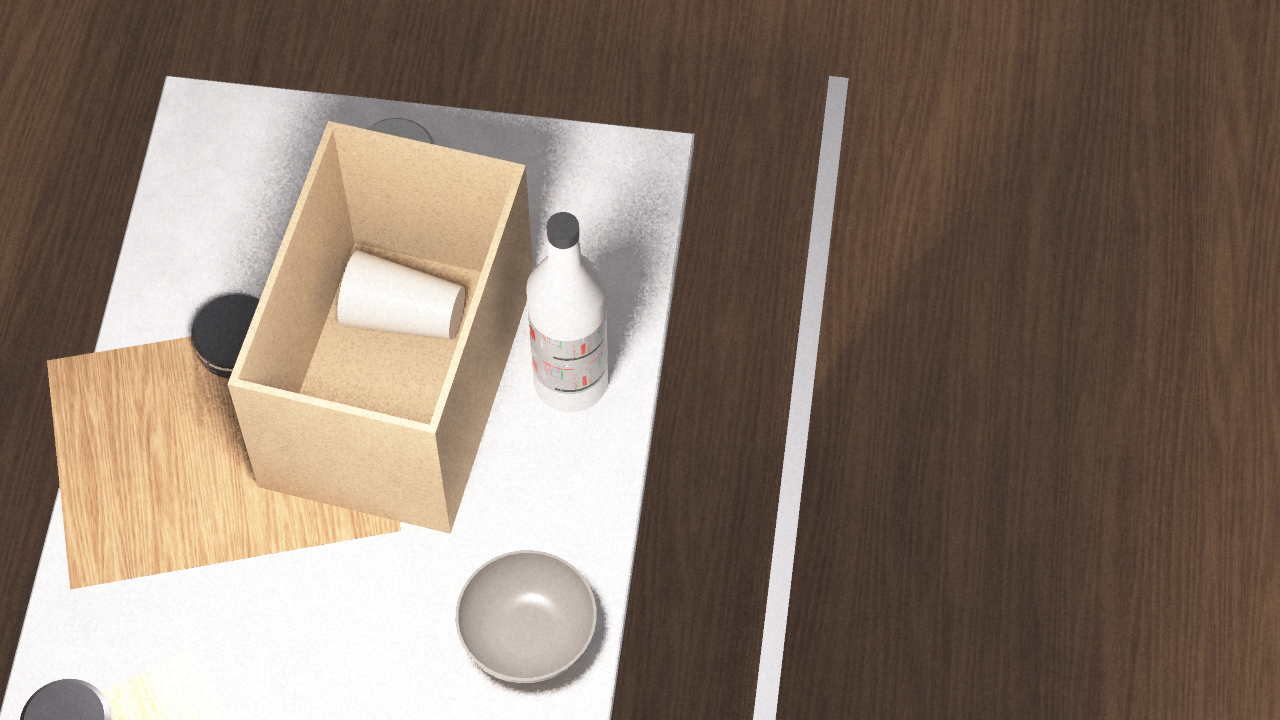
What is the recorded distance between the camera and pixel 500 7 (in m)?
3.787

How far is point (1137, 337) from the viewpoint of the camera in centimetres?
353.1

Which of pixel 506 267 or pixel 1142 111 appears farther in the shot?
pixel 1142 111

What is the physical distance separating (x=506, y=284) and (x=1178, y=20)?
60.10 inches

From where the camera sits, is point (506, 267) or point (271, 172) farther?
point (271, 172)

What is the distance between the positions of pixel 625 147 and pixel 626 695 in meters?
0.788

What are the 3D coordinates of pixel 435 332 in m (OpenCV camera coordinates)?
(-0.206, -0.028, 2.676)

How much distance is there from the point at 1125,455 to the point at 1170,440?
0.064 m

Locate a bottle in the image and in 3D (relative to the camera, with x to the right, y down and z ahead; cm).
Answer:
[567, 322], at (-6.9, -3.6, 252.1)

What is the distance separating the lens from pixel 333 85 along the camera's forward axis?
3724 millimetres

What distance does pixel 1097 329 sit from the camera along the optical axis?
11.605 feet

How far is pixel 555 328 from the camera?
253.4 centimetres

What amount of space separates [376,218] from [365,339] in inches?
4.89

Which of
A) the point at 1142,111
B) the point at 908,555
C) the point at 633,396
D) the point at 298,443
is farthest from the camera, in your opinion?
the point at 1142,111

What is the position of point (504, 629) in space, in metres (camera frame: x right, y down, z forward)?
(-0.131, 0.261, 2.568)

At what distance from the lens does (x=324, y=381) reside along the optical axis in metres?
2.698

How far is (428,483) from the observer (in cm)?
252.7

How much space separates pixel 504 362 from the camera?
269.8cm
